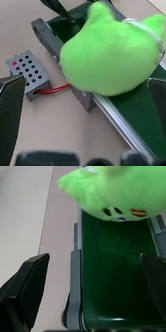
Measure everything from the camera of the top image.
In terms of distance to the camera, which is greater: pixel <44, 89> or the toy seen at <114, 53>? Pixel <44, 89>.
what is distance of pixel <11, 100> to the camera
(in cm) 7.8 cm.
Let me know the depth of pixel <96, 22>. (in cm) 16.7 cm.
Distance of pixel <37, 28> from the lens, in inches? 10.2 in.
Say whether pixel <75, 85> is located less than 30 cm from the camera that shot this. Yes.
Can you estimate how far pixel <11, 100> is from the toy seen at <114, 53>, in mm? 112 mm.
